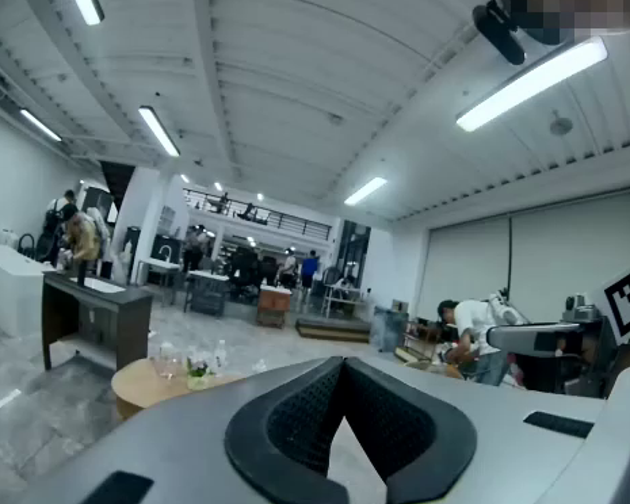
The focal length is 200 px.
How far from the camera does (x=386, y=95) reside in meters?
1.53

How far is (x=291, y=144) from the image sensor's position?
266.5cm

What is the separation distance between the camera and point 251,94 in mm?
1853

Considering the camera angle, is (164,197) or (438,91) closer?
(438,91)

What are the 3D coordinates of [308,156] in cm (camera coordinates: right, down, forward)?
(-11.8, -141.8, 290.4)

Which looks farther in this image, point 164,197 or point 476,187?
point 164,197

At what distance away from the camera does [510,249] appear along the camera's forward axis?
82.48 inches

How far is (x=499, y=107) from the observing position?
34.96 inches

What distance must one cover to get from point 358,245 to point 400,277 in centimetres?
148.1

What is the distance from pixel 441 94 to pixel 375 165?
150.0cm

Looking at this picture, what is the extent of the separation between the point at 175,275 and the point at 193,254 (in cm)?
91.2

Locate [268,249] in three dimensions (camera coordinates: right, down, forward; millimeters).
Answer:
(-1336, -61, 5926)

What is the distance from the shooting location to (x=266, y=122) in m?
2.30

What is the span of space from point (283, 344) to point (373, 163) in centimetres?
301.0

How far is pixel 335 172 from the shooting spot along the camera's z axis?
3.20 metres

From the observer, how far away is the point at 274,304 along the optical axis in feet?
12.47
